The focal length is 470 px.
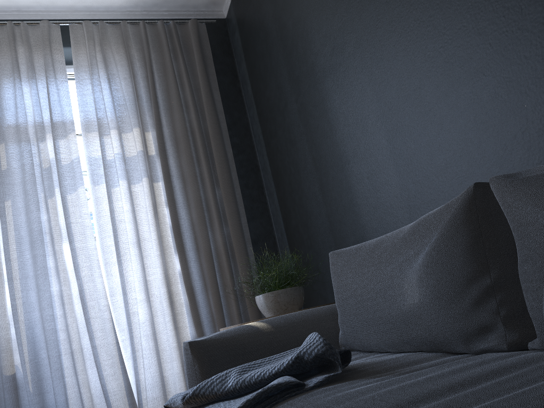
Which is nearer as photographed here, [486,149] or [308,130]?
[486,149]

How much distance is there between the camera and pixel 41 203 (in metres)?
2.77

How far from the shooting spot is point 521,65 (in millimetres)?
1273

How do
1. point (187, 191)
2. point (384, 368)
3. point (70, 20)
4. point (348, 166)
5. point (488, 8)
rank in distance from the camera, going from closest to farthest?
point (384, 368) → point (488, 8) → point (348, 166) → point (187, 191) → point (70, 20)

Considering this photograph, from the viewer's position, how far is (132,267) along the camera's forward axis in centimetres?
283

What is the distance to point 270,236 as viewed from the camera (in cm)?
332

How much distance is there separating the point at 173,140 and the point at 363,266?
2.00 meters

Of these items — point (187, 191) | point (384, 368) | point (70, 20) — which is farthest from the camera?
point (70, 20)

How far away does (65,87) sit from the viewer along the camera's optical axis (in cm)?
303

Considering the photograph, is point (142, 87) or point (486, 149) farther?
point (142, 87)

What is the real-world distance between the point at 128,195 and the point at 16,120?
31.7 inches

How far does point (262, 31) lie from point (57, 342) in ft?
7.29

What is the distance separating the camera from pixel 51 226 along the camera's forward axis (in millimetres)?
2698

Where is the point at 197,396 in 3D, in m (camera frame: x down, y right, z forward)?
(0.53, -0.21, 1.34)

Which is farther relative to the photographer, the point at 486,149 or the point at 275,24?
the point at 275,24

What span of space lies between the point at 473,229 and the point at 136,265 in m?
2.19

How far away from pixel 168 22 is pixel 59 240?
5.65ft

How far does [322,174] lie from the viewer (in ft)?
8.21

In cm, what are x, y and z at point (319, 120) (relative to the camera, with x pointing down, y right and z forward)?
(-47, 25, 245)

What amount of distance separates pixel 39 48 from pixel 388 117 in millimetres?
2404

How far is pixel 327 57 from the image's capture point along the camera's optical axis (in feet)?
7.46

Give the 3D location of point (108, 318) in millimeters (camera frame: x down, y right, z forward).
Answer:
(611, -933, 2690)

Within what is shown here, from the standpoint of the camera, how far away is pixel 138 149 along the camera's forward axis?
10.0 feet
